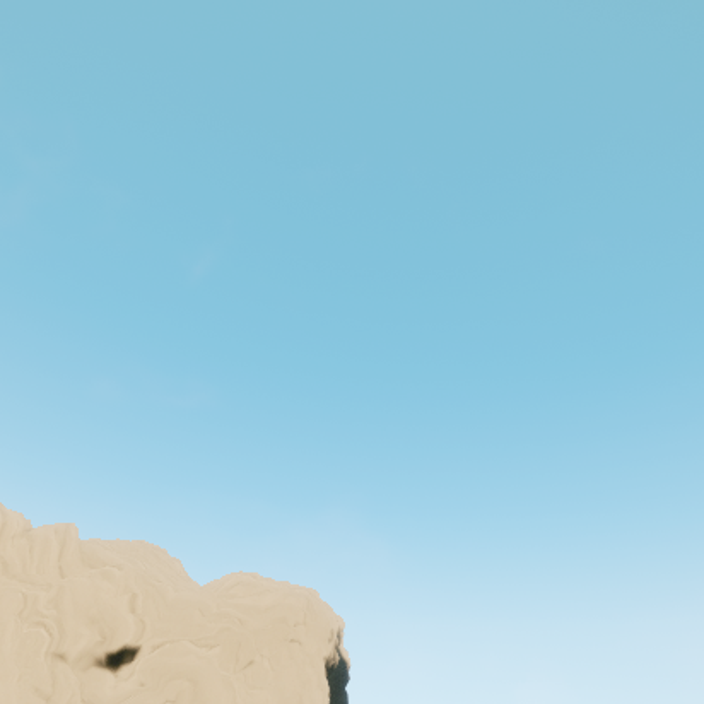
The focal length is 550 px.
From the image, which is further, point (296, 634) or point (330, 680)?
point (330, 680)

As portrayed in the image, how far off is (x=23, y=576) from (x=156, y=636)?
10.4 meters

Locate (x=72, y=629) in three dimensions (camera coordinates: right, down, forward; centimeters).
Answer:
(-1708, 1747, 3196)

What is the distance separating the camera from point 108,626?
32.7 m

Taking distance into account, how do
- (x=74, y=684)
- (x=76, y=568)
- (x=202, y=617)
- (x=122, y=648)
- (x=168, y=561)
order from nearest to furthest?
(x=74, y=684), (x=122, y=648), (x=202, y=617), (x=76, y=568), (x=168, y=561)

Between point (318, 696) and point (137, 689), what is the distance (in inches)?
419

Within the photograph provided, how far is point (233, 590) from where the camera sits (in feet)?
133

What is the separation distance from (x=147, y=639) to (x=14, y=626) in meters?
7.63

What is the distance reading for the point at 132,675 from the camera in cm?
3135

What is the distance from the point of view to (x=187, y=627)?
33.9 m

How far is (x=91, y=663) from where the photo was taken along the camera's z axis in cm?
3135

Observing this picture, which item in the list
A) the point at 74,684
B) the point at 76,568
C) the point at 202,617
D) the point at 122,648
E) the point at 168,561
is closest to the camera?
the point at 74,684

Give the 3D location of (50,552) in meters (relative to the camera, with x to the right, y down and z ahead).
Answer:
(-21.57, 14.97, 38.15)

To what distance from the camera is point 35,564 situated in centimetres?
3700

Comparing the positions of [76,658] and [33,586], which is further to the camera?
[33,586]

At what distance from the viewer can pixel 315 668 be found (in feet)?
109

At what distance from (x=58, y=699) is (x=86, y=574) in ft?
26.7

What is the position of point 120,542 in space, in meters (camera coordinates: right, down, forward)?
(-24.33, 20.94, 56.10)

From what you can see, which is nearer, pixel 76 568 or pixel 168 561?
pixel 76 568

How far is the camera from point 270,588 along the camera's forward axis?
40076mm

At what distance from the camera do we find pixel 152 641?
108 ft

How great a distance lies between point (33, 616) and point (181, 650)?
9.36 metres

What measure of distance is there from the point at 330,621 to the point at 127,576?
14.7 metres
